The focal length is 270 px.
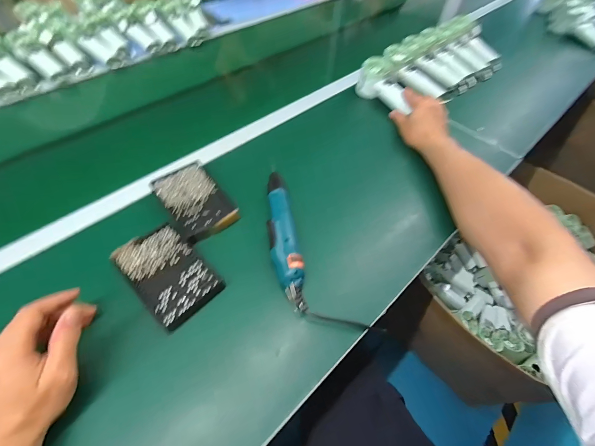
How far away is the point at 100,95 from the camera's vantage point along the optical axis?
0.700 meters

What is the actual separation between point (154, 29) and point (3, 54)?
0.350m

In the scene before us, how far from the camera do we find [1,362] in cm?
24.5

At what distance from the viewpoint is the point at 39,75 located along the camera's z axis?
26.04 inches

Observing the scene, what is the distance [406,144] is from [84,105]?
797 mm

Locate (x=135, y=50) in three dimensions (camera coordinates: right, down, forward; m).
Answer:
(-0.436, -0.464, 0.735)

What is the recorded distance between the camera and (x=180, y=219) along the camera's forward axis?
0.426 meters

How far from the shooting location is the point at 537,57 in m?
0.952

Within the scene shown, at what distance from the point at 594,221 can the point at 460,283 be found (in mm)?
523

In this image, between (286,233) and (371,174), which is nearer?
(286,233)

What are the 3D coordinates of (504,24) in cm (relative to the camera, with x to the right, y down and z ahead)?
(83.8, -80.4, 110.9)

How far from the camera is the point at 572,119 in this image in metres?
1.313

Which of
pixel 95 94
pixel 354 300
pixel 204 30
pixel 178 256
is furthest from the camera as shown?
pixel 204 30

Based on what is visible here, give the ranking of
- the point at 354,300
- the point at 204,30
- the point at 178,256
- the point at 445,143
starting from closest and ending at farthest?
the point at 178,256, the point at 445,143, the point at 354,300, the point at 204,30

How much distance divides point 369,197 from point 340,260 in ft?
0.461

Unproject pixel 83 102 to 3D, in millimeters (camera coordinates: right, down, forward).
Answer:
(-540, -304, 689)

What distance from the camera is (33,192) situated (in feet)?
2.577

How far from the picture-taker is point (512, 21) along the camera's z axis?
1062 mm

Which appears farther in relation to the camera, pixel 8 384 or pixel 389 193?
pixel 389 193

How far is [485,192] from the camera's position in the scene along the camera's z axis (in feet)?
1.248

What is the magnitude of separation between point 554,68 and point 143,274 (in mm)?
1291

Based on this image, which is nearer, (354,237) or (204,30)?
(354,237)

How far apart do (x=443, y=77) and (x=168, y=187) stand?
2.336ft
